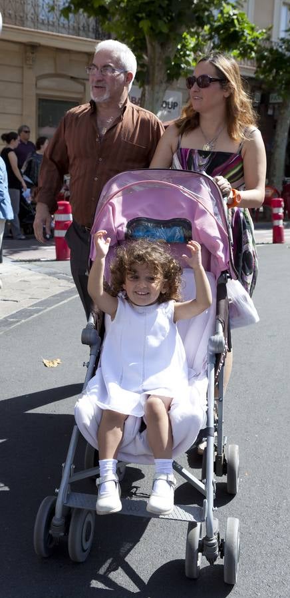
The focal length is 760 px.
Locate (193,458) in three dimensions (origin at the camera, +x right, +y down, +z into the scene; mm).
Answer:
(261, 862, 4129)

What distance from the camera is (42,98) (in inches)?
942

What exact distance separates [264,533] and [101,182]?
2.14m

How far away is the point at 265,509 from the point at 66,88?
879 inches

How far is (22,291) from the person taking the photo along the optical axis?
8.99 m

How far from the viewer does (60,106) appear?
80.1 ft

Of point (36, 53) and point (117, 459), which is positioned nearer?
point (117, 459)

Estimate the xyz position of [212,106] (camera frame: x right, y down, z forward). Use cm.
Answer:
(35, -100, 397)

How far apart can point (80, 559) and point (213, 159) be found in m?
2.12

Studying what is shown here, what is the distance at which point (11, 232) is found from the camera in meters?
14.6

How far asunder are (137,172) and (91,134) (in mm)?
821

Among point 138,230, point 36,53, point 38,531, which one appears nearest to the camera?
point 38,531

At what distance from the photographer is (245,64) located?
2998 centimetres

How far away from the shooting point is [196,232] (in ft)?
12.0

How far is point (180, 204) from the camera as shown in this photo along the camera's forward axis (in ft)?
12.2

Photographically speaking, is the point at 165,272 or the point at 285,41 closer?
the point at 165,272

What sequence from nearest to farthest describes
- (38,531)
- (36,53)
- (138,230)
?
1. (38,531)
2. (138,230)
3. (36,53)

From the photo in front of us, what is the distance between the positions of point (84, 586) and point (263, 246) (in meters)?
12.4

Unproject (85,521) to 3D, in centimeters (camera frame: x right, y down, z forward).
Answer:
(-24, 88, 303)

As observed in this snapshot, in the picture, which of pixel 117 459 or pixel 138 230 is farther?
pixel 138 230

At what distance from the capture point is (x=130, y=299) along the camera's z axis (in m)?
3.43

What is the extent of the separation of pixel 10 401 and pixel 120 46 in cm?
239

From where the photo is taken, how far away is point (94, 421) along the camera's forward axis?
308 cm
